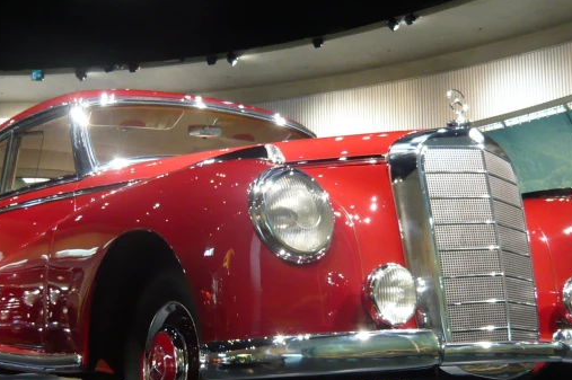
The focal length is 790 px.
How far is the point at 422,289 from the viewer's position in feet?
8.15

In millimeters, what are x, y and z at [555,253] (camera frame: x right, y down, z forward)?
(1004, 236, 2974)

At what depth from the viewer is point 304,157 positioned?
8.96ft

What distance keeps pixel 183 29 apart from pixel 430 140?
7684 mm

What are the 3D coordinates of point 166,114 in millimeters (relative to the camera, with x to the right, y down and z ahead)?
(-570, -360, 3775)

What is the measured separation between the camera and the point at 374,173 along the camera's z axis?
2660 millimetres

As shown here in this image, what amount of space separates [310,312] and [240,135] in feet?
6.19

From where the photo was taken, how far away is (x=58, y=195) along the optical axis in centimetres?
352

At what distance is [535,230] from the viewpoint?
3042mm

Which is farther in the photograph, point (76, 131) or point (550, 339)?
point (76, 131)

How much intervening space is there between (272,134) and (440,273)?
1.75 metres

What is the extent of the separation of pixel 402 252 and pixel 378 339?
0.42 m

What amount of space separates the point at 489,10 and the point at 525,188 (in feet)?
7.09

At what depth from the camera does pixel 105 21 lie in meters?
9.89

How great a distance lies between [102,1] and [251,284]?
7.96 meters

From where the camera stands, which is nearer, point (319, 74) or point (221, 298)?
point (221, 298)

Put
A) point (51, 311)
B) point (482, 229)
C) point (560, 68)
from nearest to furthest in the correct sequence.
point (482, 229)
point (51, 311)
point (560, 68)

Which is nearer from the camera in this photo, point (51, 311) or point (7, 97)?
point (51, 311)

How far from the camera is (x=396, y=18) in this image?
909 cm

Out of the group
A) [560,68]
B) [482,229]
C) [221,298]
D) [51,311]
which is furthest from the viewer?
[560,68]

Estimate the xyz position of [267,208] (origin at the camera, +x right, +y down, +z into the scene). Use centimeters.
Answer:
(-5, 5, 225)

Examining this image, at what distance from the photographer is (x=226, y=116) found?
398cm

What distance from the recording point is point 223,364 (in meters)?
2.12
